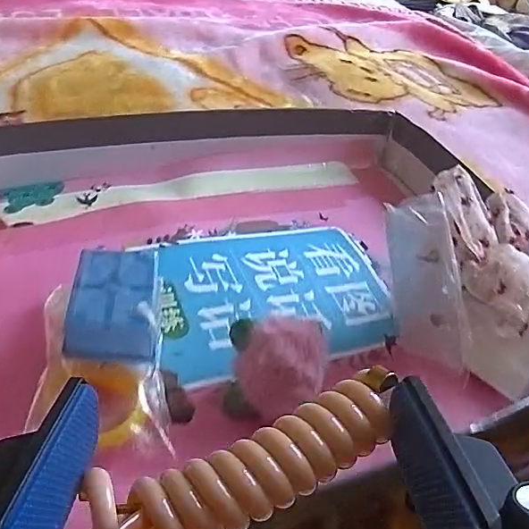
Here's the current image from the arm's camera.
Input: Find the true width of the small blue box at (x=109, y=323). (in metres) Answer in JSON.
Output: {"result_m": 0.030}
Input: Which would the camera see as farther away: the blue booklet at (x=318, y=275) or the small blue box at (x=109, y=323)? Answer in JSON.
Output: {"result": "blue booklet"}
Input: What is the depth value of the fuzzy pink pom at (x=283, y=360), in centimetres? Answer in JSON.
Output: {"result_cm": 18.2}
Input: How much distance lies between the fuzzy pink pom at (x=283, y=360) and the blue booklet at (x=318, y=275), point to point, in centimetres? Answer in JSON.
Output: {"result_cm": 9.0}
